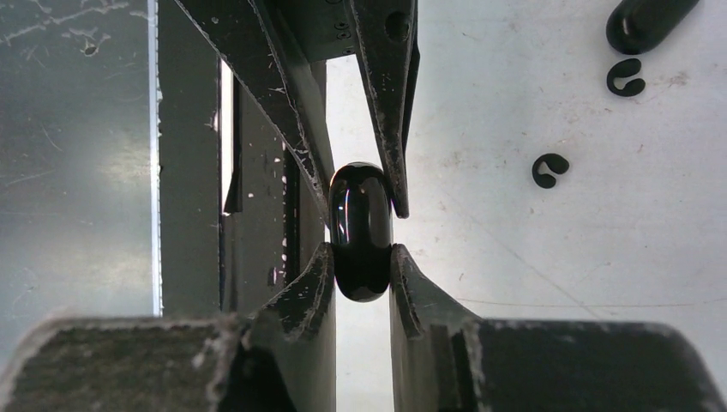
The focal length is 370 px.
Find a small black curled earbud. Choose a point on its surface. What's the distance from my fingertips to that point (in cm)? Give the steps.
Where the fingertips would meet: pixel (364, 251), depth ≈ 14.9 cm
Small black curled earbud: pixel (627, 69), depth ≈ 26.2 cm
Forward = object depth − fingertip depth = 26.2 − 14.9 = 11.3 cm
Right of the fingertips ≈ 18.8 cm
Down from the fingertips ≈ -11.7 cm
Total distance = √(forward² + right² + down²) = √(11.3² + 18.8² + (-11.7)²) = 24.9 cm
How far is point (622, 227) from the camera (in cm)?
27.9
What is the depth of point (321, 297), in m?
0.091
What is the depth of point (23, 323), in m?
0.364
